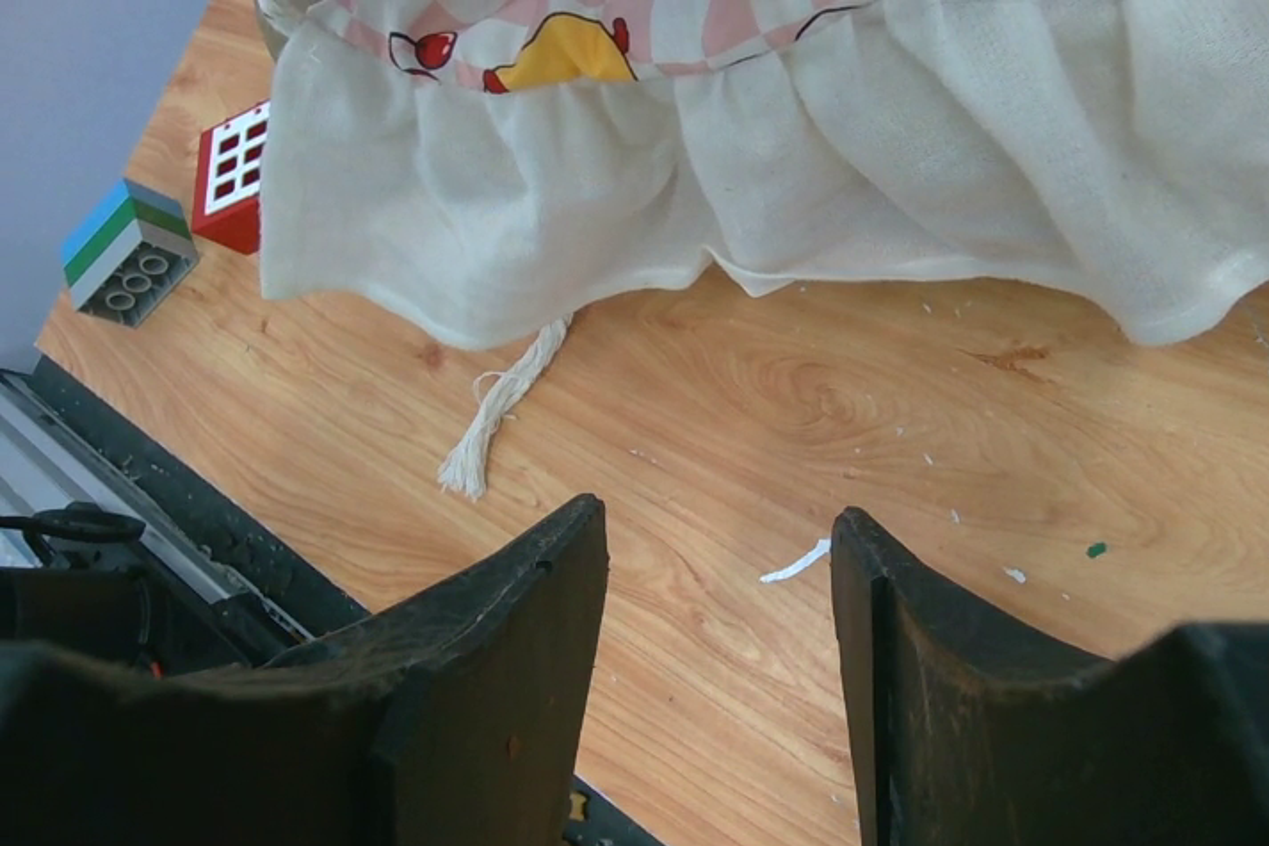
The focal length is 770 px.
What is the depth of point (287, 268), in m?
0.24
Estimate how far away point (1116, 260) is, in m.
0.16
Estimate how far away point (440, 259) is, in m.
0.24
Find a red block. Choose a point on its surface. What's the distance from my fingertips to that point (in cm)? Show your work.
Where the fingertips would meet: at (716, 515), depth ≈ 14.9 cm
Red block: at (228, 182), depth ≈ 40.4 cm
Forward = object depth - fingertip depth = 40.4 - 14.9 = 25.5 cm
Right of the fingertips ≈ -27.1 cm
Down from the fingertips ≈ -14.6 cm
Distance = √(forward² + right² + down²) = √(25.5² + (-27.1)² + (-14.6)²) = 40.0 cm
